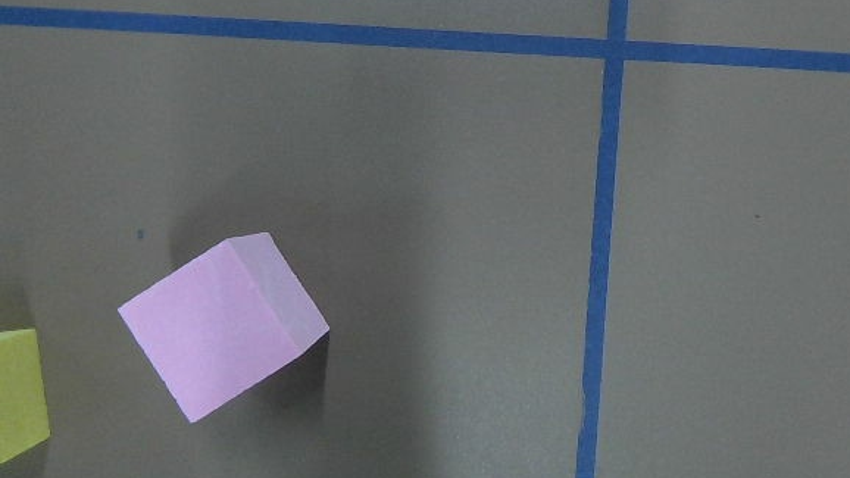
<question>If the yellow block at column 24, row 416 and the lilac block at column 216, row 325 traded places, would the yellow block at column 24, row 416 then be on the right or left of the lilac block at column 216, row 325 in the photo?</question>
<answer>right</answer>
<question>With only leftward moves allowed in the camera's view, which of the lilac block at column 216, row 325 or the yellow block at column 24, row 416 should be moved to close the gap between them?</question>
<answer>the lilac block</answer>
